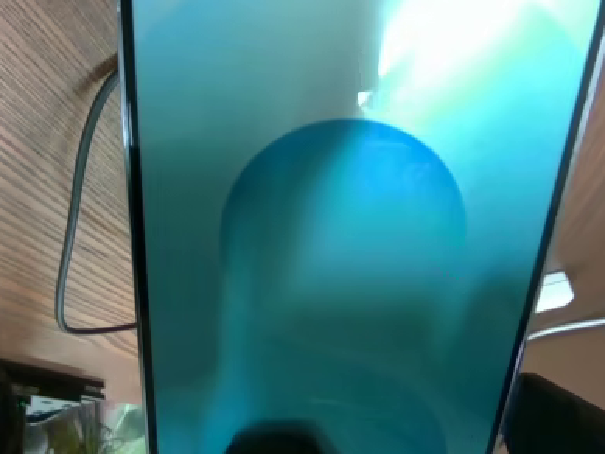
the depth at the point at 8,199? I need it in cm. 22.5 cm
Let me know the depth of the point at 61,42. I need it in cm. 15.7 cm
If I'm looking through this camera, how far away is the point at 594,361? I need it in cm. 83.0 cm
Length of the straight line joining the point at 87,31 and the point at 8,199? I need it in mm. 110 mm
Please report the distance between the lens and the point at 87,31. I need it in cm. 15.5 cm
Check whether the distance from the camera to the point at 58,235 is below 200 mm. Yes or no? No
